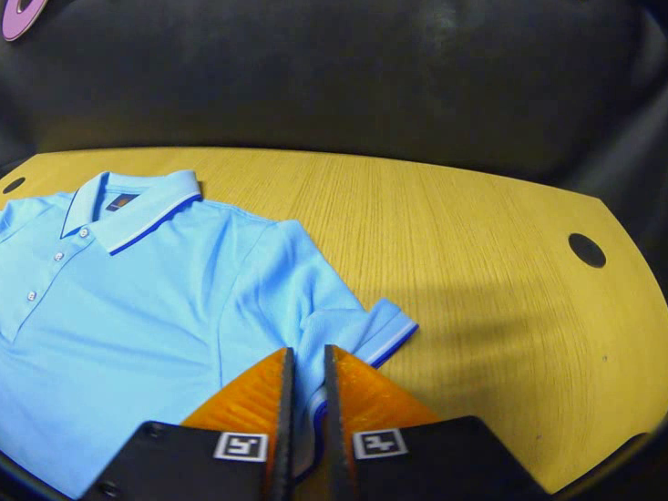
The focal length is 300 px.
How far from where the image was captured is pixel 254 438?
0.065 meters

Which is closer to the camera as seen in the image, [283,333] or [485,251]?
[283,333]

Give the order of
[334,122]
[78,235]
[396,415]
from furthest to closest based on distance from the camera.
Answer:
[334,122]
[78,235]
[396,415]

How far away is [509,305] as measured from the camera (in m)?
0.176

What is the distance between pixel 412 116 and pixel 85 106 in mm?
487

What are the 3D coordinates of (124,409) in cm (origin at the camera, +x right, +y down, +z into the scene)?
(-11.4, 10.6, 10.7)

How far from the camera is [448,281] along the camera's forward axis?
19.3 cm

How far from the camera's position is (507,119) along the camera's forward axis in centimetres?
26.4

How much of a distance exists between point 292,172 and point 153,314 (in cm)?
21.1

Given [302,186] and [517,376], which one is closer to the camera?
[517,376]

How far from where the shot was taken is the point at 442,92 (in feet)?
0.834

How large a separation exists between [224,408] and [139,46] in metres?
0.417

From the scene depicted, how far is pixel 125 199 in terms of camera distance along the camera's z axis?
0.240 meters

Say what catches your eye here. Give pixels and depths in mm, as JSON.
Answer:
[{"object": "wooden table", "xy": [474, 260], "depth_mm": 208}, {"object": "light blue polo shirt", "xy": [118, 315], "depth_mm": 150}]

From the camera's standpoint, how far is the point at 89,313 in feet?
0.470

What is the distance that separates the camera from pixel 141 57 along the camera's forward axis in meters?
0.220

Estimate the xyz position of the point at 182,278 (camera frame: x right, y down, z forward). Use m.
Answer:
(-0.106, 0.024, 0.185)

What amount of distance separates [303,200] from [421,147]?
0.172 meters
